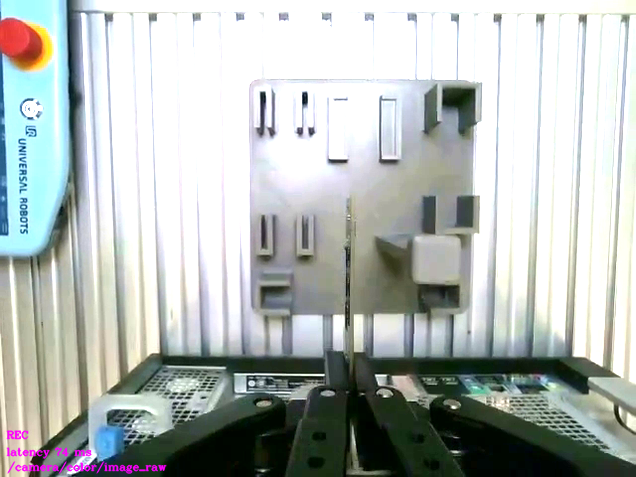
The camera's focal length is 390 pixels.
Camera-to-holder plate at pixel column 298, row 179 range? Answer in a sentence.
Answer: The depth at the holder plate at pixel column 298, row 179 is 35.9 centimetres.
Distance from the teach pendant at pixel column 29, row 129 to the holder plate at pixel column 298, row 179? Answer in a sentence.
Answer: Measured point to point, the holder plate at pixel column 298, row 179 and the teach pendant at pixel column 29, row 129 are 22.7 centimetres apart.
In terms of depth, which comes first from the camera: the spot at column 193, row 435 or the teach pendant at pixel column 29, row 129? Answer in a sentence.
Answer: Between the spot at column 193, row 435 and the teach pendant at pixel column 29, row 129, the one closer to the camera is the spot at column 193, row 435.
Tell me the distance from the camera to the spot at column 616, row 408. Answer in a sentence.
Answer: Relative to the camera, the spot at column 616, row 408 sits at a depth of 32.7 centimetres.
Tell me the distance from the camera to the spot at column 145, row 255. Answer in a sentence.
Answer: The spot at column 145, row 255 has a depth from the camera of 36.8 centimetres.
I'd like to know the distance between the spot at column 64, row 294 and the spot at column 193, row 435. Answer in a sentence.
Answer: The distance separating the spot at column 64, row 294 and the spot at column 193, row 435 is roughly 35.6 centimetres.
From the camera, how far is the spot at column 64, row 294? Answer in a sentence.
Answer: By my estimate, the spot at column 64, row 294 is 36.9 centimetres from the camera.
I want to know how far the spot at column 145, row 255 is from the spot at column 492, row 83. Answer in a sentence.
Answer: The spot at column 145, row 255 and the spot at column 492, row 83 sit about 36.8 centimetres from each other.
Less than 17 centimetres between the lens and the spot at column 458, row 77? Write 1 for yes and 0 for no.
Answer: 0
